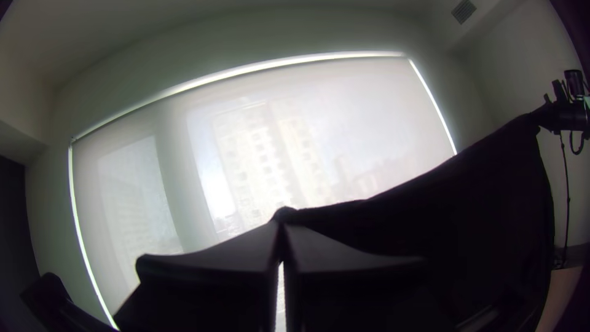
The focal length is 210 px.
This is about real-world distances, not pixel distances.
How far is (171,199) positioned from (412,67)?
1495 mm

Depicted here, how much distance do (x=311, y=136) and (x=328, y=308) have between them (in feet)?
2.71

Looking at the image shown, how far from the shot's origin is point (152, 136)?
75.6 cm

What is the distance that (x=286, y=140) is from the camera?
824 millimetres

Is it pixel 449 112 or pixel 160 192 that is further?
pixel 449 112

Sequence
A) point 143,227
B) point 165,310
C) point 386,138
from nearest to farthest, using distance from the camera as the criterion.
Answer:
1. point 165,310
2. point 143,227
3. point 386,138

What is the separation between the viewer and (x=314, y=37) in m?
0.91

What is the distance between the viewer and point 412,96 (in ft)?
3.21

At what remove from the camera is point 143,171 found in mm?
722

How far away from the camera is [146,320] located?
0.03 meters

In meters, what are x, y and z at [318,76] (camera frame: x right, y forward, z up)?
(0.176, 0.908, 0.435)

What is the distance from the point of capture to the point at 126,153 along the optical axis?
0.72m

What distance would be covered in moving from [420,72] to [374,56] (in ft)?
1.14

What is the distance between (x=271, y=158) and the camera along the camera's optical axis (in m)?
0.80

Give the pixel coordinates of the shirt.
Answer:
(468, 209)

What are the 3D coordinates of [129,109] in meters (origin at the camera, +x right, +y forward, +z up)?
(-0.668, 0.737, 0.270)

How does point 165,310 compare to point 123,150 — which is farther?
point 123,150

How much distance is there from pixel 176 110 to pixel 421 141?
1.19 m
